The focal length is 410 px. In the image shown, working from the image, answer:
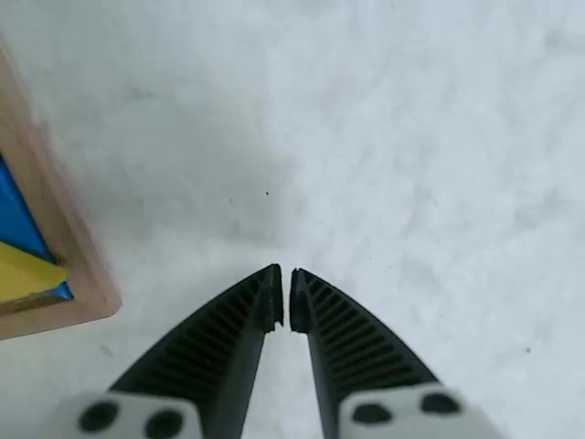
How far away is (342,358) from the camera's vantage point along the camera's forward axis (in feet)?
0.294

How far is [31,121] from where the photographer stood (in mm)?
120

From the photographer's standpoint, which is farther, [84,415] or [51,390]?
[51,390]

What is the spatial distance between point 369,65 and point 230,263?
7.5 centimetres

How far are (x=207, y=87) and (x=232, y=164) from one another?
23 millimetres

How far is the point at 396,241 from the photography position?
0.436ft

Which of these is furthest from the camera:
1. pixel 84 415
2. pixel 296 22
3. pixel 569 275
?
pixel 569 275

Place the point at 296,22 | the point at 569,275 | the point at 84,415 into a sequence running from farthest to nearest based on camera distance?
the point at 569,275, the point at 296,22, the point at 84,415

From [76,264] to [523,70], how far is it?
0.473 feet

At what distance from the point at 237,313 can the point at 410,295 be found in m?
0.064

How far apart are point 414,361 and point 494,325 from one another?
70 mm

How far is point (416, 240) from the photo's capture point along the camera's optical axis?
0.133m

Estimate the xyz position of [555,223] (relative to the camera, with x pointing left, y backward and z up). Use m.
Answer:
(-0.079, -0.130, -0.001)

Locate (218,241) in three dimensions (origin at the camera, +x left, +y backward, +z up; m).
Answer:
(0.027, -0.134, -0.007)

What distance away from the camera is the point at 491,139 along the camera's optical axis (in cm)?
12.0

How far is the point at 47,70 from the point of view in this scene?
0.115 m

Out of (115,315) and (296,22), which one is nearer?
(296,22)

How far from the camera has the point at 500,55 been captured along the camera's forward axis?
0.367ft

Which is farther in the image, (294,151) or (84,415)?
(294,151)

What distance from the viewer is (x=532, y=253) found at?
0.134 meters

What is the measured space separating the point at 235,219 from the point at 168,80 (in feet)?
0.147

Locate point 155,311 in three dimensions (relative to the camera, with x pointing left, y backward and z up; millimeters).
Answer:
(51, -145, -32)

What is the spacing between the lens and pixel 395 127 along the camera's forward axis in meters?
0.119
